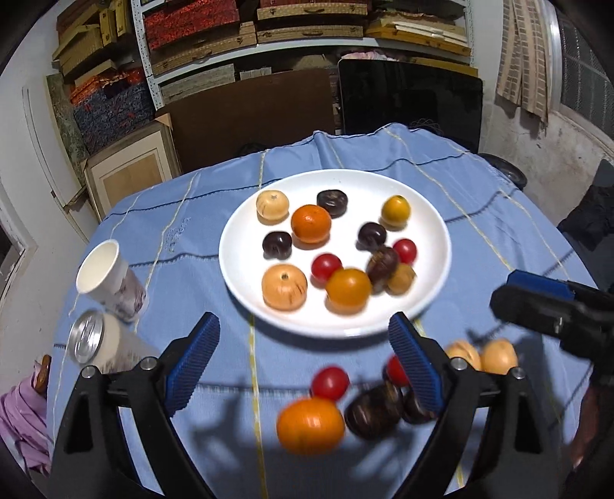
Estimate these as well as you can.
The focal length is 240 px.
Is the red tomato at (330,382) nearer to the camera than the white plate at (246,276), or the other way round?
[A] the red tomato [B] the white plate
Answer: A
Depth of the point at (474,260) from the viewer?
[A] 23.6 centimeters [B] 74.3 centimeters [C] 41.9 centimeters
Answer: A
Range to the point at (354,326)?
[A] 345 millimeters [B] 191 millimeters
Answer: B
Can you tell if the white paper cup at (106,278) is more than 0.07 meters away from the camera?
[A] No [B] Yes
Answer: B
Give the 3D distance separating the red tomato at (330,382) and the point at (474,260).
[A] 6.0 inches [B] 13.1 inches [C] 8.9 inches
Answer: C
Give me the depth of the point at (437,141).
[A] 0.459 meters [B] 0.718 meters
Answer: A
